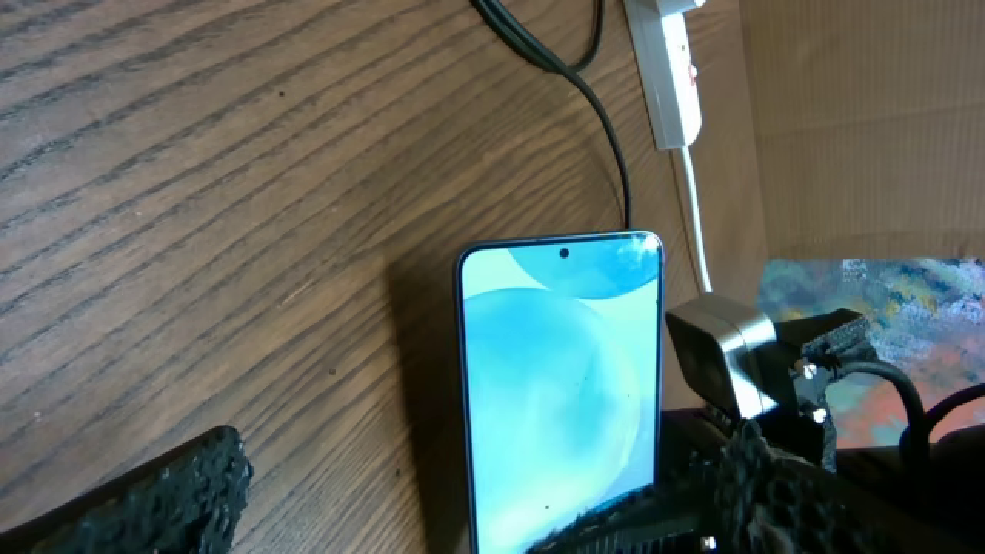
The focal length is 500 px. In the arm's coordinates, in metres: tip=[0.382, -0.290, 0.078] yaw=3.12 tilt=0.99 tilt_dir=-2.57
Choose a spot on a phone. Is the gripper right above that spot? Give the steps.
Phone: at (559, 294)
Where the gripper would land: (261, 394)
Error right in the image ≈ 0.072 m
Error up in the image ≈ 0.031 m
Image right, in the arm's axes = (cos(yaw), sin(yaw)) = (cos(3.12), sin(3.12)) = (-1.000, 0.022)
Image up, in the arm's axes = (-sin(yaw), cos(yaw)) = (-0.022, -1.000)
Move = error right × image right + error up × image up = 0.072 × (-1.000, 0.022) + 0.031 × (-0.022, -1.000) = (-0.073, -0.029) m
Goal = tip + move = (0.382, -0.290) + (-0.073, -0.029) = (0.309, -0.319) m
Length of the move = √((-0.073)² + (-0.029)²) = 0.079 m
Lined up (within 0.02 m)? 0.079 ≥ 0.02, so no
